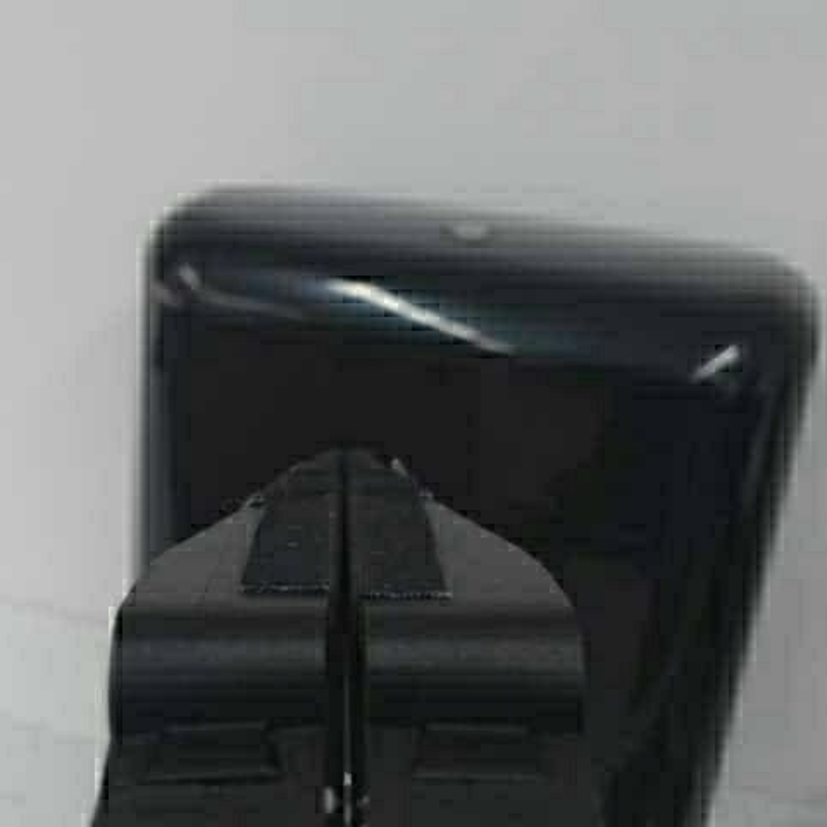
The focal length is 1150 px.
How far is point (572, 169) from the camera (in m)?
0.611
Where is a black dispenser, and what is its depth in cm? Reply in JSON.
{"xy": [493, 381], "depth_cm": 48.6}
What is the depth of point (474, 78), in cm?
61.0
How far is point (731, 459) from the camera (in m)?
0.483
